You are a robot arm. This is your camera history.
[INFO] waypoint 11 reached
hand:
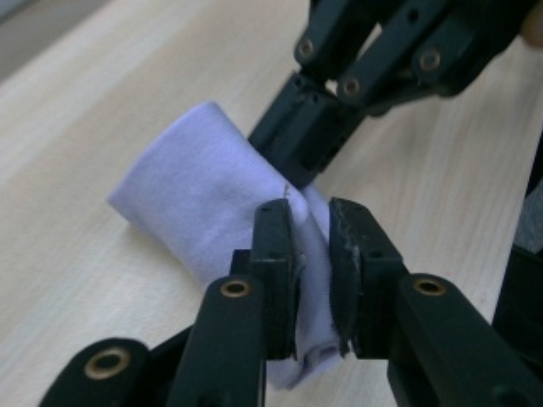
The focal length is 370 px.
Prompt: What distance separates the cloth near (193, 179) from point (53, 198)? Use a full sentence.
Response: From the cloth near (193, 179) to point (53, 198) it is 3.3 inches.

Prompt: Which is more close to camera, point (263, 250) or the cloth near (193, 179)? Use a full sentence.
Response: Looking at point (263, 250) and the cloth near (193, 179), the camera sits closer to point (263, 250).

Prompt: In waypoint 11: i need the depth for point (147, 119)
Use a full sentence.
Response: Judging by eye, point (147, 119) is 6.6 inches from the camera.

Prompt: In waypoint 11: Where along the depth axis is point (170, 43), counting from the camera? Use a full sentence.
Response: From the lens, point (170, 43) is about 7.5 inches away.

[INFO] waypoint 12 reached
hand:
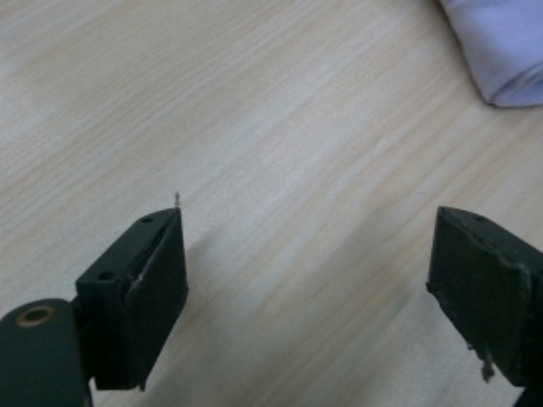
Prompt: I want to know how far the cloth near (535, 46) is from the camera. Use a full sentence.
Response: Judging by eye, the cloth near (535, 46) is 4.8 inches from the camera.

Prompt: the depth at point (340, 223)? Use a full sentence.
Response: Looking through the camera, point (340, 223) is about 4.7 inches away.

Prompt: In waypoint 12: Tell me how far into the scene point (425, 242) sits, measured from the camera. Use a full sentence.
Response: Looking through the camera, point (425, 242) is about 4.6 inches away.

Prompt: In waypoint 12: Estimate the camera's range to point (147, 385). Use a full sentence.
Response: Point (147, 385) appears at a camera distance of 3.9 inches.

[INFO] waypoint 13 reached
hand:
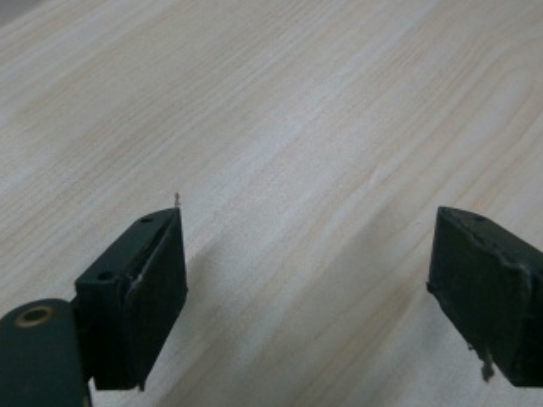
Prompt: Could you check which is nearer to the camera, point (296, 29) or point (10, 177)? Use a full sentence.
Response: Of point (10, 177) and point (296, 29), the one nearer the lens is point (10, 177).

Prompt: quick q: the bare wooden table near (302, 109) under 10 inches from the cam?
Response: yes

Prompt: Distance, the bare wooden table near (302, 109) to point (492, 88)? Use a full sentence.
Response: From the bare wooden table near (302, 109) to point (492, 88) it is 3.0 inches.

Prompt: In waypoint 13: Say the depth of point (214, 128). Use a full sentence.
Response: Point (214, 128) has a depth from the camera of 5.2 inches.

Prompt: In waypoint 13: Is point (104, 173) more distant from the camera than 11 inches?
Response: no

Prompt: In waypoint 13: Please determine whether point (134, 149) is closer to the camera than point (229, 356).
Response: no

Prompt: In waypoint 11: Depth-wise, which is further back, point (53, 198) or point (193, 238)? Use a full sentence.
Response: Out of point (53, 198) and point (193, 238), the one further from the camera is point (53, 198).

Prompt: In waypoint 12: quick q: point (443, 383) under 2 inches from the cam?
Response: no

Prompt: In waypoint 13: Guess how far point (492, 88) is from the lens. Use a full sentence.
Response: Point (492, 88) sits 5.6 inches from the camera.

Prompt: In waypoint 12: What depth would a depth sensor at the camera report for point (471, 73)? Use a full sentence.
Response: Relative to the camera, point (471, 73) sits at a depth of 5.6 inches.

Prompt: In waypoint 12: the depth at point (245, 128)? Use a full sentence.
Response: Point (245, 128) sits 5.1 inches from the camera.

